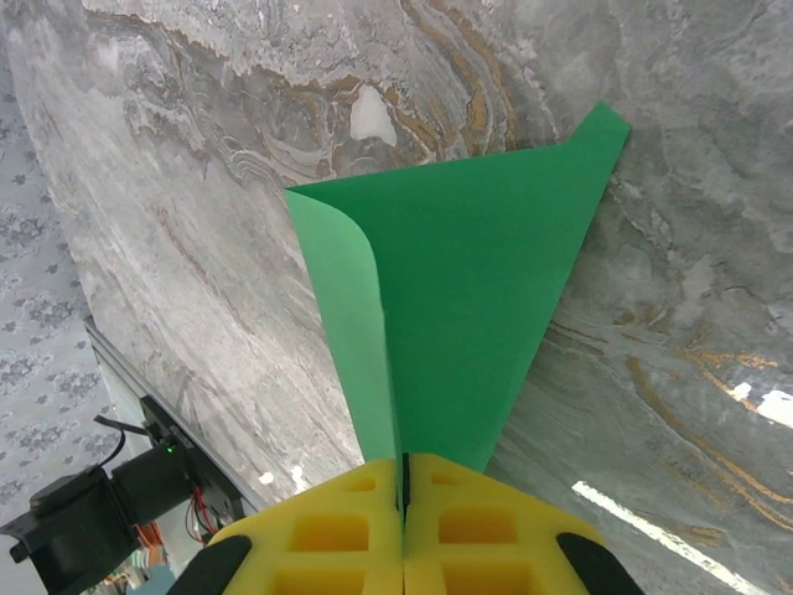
[request] Give me the fingertip distance to the green paper at (x=439, y=263). I need it in cm. Leave out the unit.
[reply] 4.3
